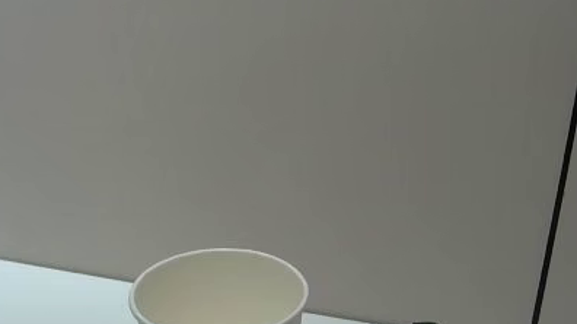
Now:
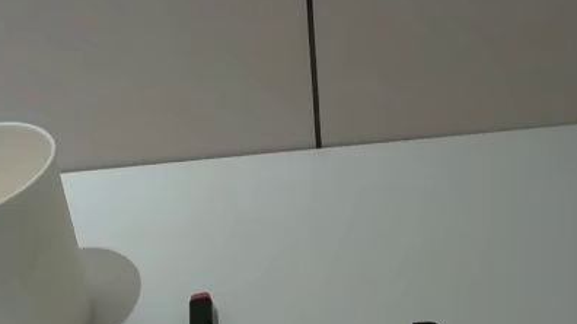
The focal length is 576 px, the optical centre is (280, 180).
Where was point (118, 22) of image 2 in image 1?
[366, 182]
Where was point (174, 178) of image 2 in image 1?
out of view
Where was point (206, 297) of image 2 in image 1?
out of view
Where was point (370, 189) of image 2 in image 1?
out of view
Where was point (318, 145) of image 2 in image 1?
out of view
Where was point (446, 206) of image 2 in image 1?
out of view
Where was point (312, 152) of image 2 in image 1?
out of view
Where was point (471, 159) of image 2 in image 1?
out of view
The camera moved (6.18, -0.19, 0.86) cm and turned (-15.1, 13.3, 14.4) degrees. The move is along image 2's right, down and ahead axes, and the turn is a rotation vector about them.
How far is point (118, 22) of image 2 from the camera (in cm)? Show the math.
In image 1: (366, 182)
Lens distortion: small
Corrected for the turn = (366, 182) rotated by (15.1, -13.3, -14.4) degrees = (211, 23)
Disparity in x = 211 − 118 = 93 px
Pixels from centre = 211 − 280 = -69 px
Depth = (focal length × move right − pixels from centre × move ahead) ÷ disparity = (576 × 6.18 − (-69) × 0.86) ÷ 93 = (3559.68 − (-59.34)) ÷ 93 = 3619.02 ÷ 93 = 38.9 cm
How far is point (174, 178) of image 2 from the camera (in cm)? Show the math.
In image 1: out of view, so can't triangulate
Depth by eye ≈ 43.8 cm
